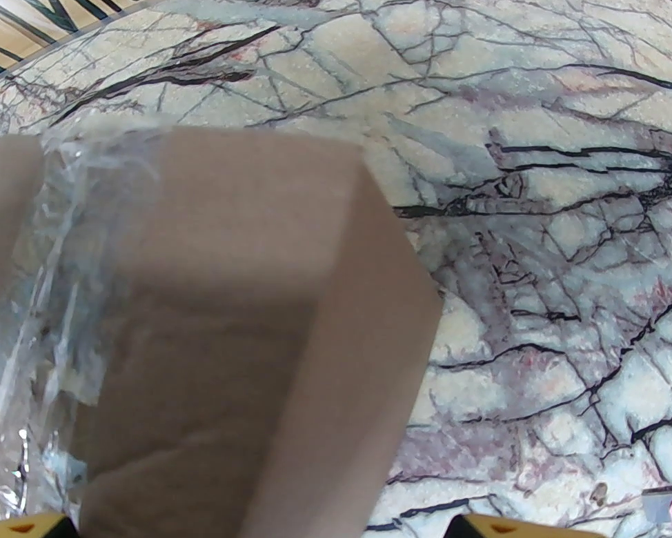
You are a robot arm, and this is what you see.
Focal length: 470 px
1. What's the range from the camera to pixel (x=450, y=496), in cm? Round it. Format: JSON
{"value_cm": 21}
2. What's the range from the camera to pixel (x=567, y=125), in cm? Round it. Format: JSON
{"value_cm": 23}
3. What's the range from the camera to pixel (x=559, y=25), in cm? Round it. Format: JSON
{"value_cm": 24}
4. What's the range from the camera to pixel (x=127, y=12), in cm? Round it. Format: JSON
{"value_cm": 38}
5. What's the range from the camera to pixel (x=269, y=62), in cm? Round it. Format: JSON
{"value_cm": 30}
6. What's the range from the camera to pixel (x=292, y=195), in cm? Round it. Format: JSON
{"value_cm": 8}
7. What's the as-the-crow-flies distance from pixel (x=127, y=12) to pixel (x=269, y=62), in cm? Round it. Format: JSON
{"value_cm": 22}
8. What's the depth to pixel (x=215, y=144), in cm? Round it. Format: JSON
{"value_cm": 9}
